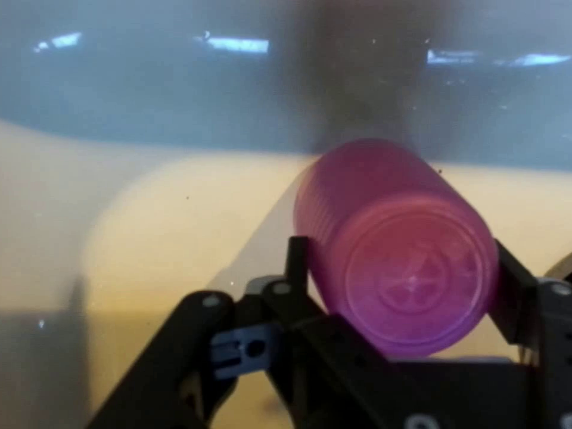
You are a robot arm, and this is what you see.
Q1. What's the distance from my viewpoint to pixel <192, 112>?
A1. Around 211 millimetres.

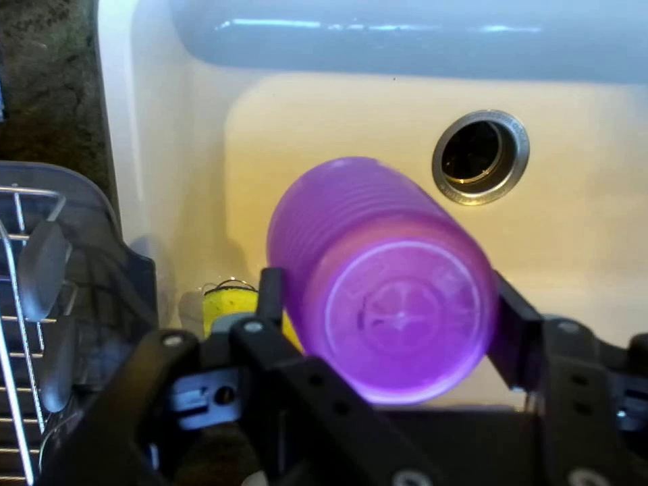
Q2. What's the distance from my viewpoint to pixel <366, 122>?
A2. Around 560 millimetres.

